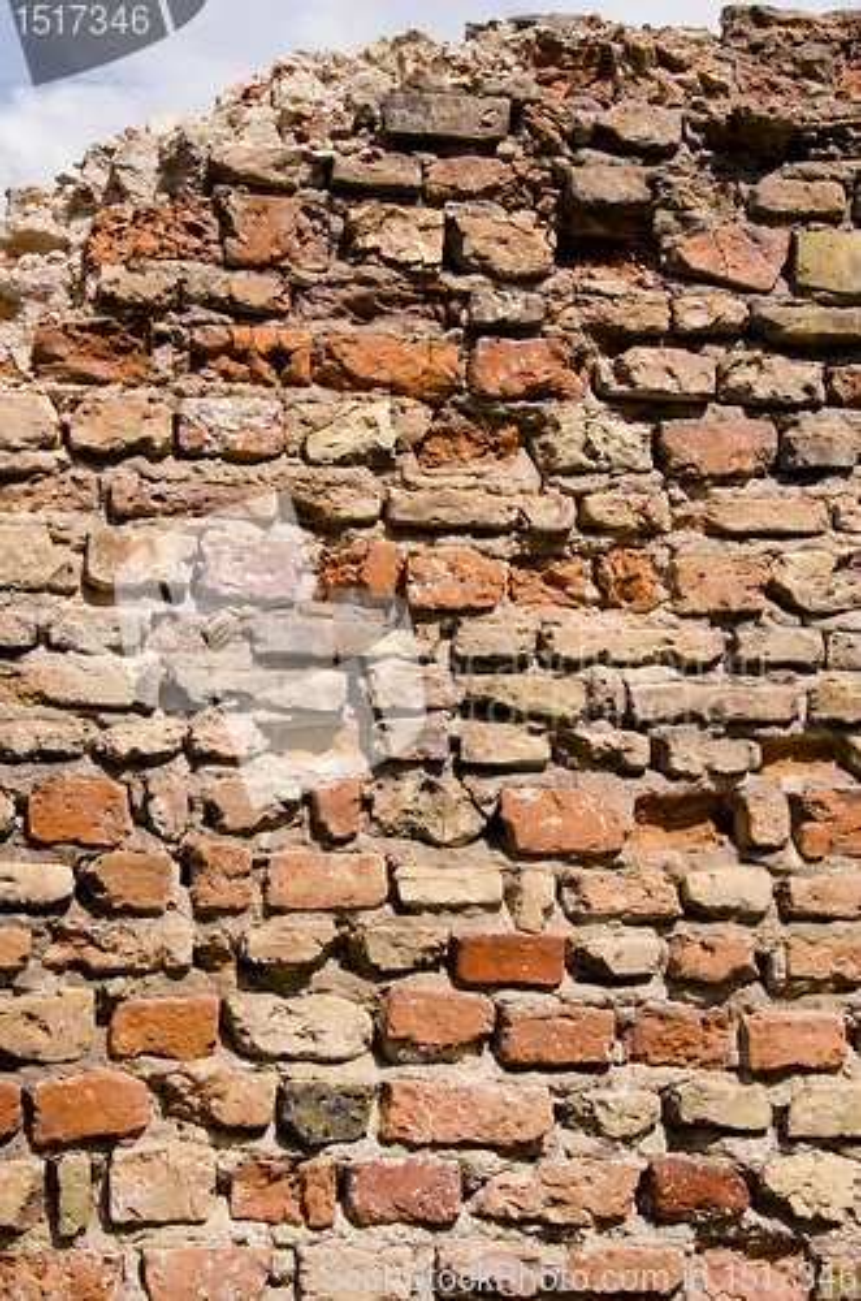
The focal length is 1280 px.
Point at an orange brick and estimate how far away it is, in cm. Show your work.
Position in the image: (165, 1029)
Edges: (107, 1031), (217, 1023)
Apparent size = √((217 − 107)² + (1031 − 1023)²) = 110 px
Physical size ≈ 17.1 cm
Distance from the camera = focal length × physical size ÷ apparent size = 1280 × 17.1 ÷ 110 = 199.0 cm
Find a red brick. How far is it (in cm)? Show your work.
Position in the image: (464, 1112)
Edges: (381, 1112), (552, 1114)
Apparent size = √((552 − 381)² + (1114 − 1112)²) = 171 px
Physical size ≈ 26.9 cm
Distance from the camera = focal length × physical size ÷ apparent size = 1280 × 26.9 ÷ 171 = 201.4 cm
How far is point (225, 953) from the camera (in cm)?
202.8
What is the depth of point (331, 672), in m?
2.119
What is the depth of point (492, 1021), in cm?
204.5
